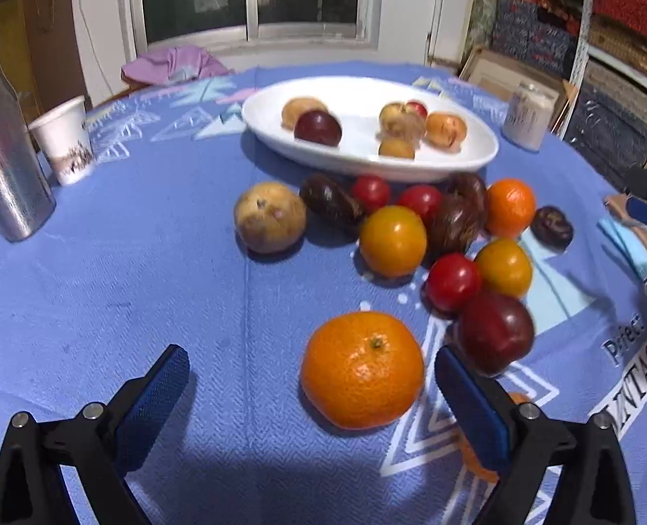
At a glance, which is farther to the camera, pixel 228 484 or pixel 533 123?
pixel 533 123

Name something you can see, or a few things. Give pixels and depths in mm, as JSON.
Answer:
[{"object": "big orange", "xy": [362, 370], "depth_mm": 93}, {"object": "paper cup", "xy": [66, 140], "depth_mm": 206}, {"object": "blue tablecloth", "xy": [120, 284], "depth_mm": 155}]

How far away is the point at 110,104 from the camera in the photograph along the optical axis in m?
0.420

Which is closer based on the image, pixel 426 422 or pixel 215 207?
pixel 426 422

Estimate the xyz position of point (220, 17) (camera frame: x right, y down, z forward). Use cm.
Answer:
(-46.6, -115.9, 100.3)

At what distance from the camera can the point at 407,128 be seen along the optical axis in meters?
0.244

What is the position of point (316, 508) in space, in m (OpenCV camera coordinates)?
(-0.002, 0.095, 0.088)

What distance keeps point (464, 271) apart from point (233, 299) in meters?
0.121

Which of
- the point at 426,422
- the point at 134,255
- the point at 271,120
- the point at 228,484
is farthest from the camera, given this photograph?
the point at 271,120

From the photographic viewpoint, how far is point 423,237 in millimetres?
155

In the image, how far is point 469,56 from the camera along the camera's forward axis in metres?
1.187

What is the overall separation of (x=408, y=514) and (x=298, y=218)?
6.15 inches

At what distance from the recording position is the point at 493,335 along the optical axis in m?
0.111

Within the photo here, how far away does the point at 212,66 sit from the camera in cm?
83.6

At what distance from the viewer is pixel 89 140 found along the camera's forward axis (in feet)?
0.787

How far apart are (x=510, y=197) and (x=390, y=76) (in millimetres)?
457

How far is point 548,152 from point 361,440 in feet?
1.536

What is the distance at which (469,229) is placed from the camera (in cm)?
15.7
